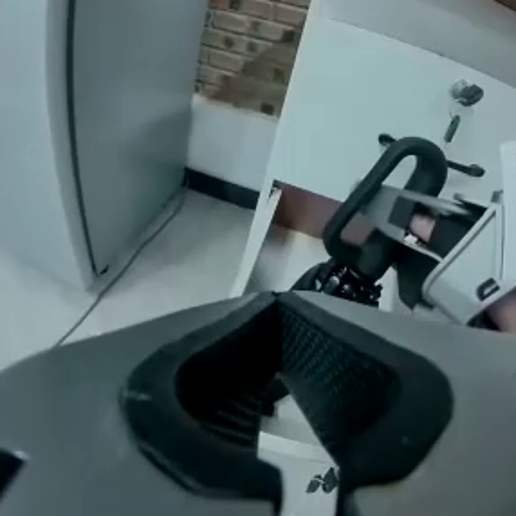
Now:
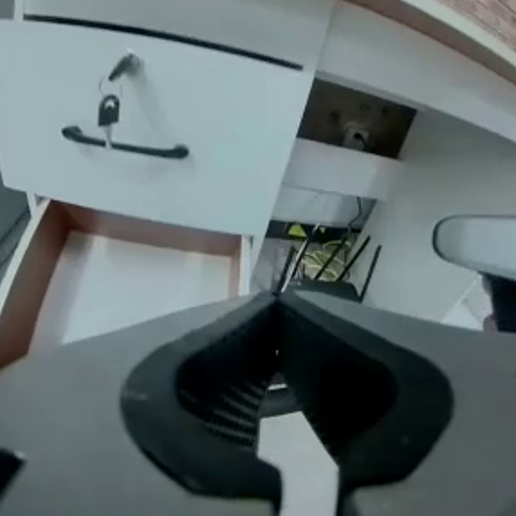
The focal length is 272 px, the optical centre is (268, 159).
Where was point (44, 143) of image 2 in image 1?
[344, 143]
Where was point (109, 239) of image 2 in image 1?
[310, 237]
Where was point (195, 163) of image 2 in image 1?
[479, 181]
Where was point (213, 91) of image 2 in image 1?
[515, 124]
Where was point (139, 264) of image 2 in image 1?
hidden
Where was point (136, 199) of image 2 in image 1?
hidden
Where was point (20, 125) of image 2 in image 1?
[323, 122]
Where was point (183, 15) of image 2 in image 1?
[477, 50]
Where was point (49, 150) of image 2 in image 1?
[347, 151]
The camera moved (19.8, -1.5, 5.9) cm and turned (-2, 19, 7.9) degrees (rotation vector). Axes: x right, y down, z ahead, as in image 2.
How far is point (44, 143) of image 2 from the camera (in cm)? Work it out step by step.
Match in image 1: (344, 143)
Lens distortion: too large to triangulate
Depth ≈ 22.0 cm
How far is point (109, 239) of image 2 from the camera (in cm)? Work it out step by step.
Match in image 1: (310, 237)
Lens distortion: too large to triangulate
Depth ≈ 40.6 cm
